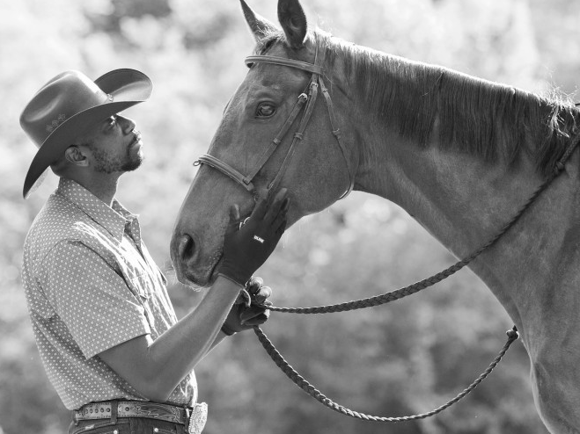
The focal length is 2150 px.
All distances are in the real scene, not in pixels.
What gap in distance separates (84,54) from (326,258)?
9.94 m

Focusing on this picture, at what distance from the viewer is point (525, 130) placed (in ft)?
23.9

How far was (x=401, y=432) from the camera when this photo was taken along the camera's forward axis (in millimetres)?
36547

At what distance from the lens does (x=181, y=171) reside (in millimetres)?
36160

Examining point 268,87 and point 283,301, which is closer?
point 268,87

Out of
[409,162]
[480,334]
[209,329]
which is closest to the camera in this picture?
[209,329]

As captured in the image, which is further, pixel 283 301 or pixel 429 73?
pixel 283 301

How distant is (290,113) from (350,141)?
1.04 ft

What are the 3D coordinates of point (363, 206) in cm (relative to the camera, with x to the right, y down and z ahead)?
(122, -17, 3553)

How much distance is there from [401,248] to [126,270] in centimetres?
2821

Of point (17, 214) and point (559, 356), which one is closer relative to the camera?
point (559, 356)

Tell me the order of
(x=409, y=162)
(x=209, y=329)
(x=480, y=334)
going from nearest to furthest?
1. (x=209, y=329)
2. (x=409, y=162)
3. (x=480, y=334)

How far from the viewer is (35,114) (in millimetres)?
7044

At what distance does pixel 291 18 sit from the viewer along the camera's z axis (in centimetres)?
714

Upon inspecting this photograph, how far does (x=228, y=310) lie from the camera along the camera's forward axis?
6412 millimetres

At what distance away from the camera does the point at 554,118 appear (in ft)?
24.0

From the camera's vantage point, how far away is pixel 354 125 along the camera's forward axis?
24.3ft

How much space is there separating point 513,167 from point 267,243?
1226mm

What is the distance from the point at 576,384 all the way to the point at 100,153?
1.71 meters

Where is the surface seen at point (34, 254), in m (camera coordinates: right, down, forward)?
(-0.81, 0.12, 6.78)

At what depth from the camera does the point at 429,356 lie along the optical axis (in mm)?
34518

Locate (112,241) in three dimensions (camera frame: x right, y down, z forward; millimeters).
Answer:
(-573, 78, 6917)

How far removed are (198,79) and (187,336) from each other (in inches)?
1354
